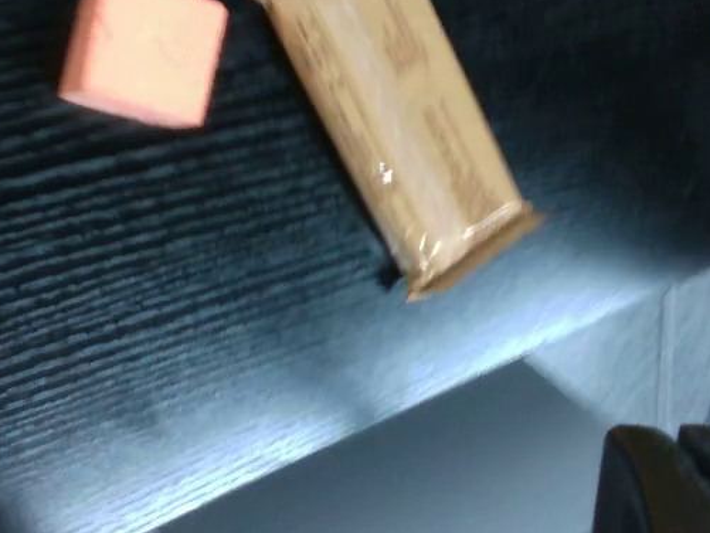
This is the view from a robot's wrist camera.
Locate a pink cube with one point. <141, 46>
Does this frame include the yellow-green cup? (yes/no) No
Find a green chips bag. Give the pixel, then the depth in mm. I can't answer that: there isn't a green chips bag in the photo.
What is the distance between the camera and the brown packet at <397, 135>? Close to 306 mm.
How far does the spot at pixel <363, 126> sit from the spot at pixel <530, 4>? About 101 mm, straight-line.
